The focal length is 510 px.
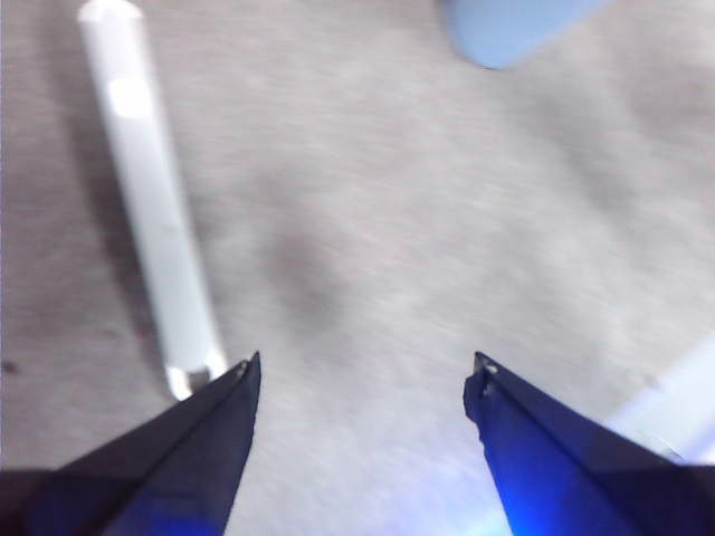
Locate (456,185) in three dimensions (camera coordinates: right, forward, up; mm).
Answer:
(49, 276, 45)

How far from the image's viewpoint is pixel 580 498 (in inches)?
2.15

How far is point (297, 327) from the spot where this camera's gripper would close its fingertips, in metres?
0.093

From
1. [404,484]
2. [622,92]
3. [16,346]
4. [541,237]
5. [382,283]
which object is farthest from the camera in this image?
[622,92]

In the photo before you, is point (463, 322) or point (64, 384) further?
point (463, 322)

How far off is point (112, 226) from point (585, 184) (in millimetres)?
266

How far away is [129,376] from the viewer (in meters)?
0.191

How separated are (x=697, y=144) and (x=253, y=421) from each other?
0.406 meters

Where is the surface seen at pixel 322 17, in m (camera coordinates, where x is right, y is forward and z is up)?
(-0.023, 0.269, 0.133)

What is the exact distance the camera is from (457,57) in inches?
11.82

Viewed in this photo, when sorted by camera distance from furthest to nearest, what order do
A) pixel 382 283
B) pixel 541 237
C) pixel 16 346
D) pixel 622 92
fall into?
1. pixel 622 92
2. pixel 541 237
3. pixel 382 283
4. pixel 16 346

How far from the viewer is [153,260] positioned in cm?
20.5

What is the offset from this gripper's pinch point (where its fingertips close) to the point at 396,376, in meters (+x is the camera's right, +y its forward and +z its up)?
(0.014, 0.101, -0.023)

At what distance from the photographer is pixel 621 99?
35.3cm

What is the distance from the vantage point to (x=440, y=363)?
0.245 meters

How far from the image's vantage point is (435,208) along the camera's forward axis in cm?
26.7

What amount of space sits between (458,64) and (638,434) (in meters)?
0.234

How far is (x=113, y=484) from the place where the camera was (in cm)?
5.7

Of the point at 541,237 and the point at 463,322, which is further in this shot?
the point at 541,237

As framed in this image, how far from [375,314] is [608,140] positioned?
21.2 centimetres

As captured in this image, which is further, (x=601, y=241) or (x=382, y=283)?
(x=601, y=241)

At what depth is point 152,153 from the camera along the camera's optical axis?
0.212 meters

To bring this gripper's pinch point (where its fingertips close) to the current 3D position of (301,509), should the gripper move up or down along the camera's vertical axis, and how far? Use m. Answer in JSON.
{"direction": "down", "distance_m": 0.069}

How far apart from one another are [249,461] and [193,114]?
18.5 cm

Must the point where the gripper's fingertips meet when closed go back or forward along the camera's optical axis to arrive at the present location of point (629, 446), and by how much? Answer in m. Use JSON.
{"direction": "back", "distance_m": 0.061}

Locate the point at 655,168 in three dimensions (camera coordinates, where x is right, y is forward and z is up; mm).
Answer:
(198, 349, 69)

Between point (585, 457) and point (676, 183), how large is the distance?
1.151 ft
